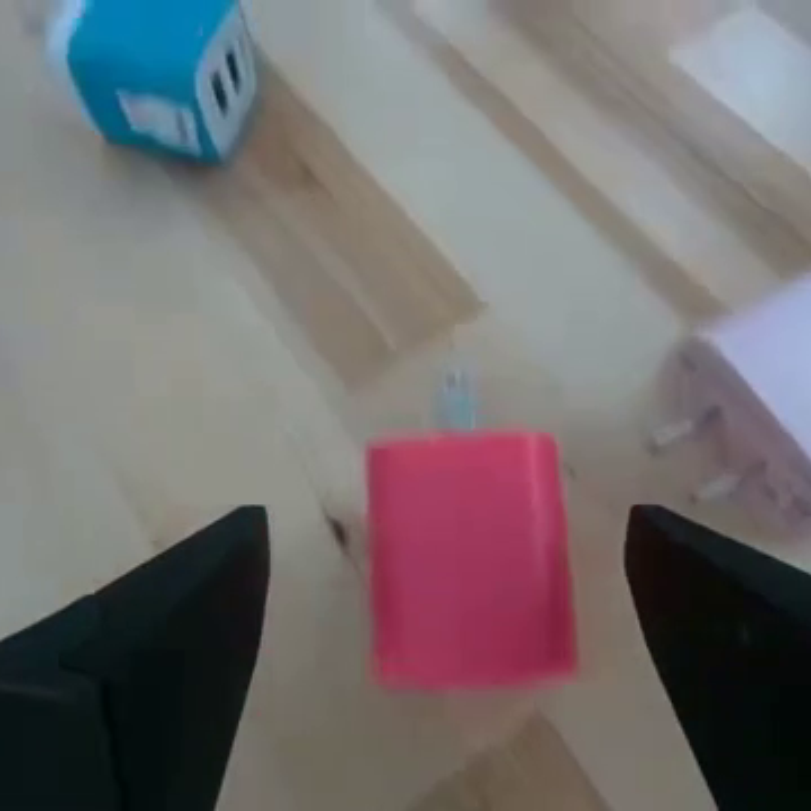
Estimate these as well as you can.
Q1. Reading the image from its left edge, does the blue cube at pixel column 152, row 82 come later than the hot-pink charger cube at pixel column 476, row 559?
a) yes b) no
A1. b

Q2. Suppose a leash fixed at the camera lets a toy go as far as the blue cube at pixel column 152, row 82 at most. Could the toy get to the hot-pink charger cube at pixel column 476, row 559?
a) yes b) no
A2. a

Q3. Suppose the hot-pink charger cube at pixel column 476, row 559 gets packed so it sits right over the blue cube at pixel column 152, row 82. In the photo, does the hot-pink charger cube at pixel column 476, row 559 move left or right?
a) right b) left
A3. b

